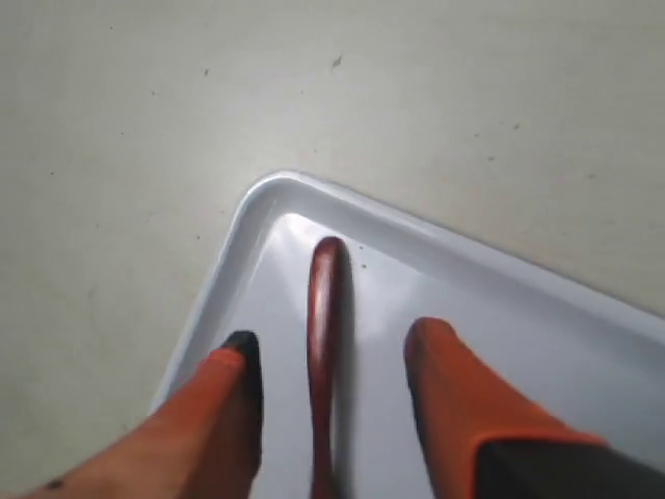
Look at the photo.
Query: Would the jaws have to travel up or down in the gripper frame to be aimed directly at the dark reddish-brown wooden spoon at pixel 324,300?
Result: down
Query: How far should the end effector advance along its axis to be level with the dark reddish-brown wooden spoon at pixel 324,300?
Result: approximately 3.3 inches
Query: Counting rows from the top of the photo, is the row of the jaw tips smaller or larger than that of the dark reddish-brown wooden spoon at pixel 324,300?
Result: larger
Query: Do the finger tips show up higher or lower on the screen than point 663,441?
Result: higher
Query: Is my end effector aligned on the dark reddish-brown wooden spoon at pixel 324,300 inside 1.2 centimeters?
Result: no
